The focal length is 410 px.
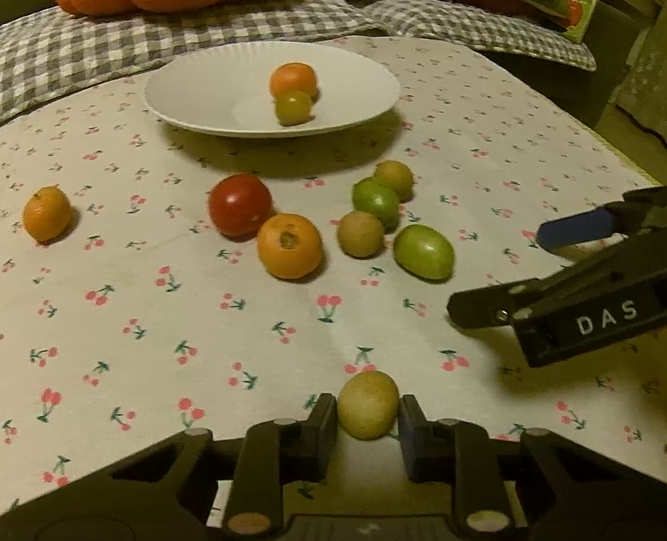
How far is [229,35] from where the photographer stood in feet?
1.385

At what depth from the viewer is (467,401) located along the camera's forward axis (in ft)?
0.558

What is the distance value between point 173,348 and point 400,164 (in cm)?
17.8

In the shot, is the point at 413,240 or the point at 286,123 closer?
the point at 413,240

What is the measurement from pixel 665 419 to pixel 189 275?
0.281 m

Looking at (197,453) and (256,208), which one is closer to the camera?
(197,453)

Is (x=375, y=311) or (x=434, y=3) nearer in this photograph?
(x=375, y=311)

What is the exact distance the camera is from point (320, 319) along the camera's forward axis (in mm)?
197

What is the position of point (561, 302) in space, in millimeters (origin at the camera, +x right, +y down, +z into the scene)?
(76, 10, 121)

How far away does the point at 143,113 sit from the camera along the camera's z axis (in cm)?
32.5

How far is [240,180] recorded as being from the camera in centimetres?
22.1

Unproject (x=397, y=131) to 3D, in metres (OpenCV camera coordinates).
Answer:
(0.053, -0.120, 0.331)

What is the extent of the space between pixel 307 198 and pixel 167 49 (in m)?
0.305

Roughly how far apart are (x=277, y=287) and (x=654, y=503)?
18.6 cm

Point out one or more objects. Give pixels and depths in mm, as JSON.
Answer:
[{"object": "white plate", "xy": [200, 89], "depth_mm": 321}, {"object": "small yellow-brown fruit", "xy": [369, 403], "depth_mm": 143}, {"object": "red tomato", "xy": [240, 205], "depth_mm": 215}, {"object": "checked blanket", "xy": [73, 57], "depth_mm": 348}, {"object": "lone orange fruit", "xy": [47, 213], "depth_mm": 208}]

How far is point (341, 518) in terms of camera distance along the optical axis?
58mm

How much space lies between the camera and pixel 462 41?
567 millimetres

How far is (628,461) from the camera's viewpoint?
0.479ft
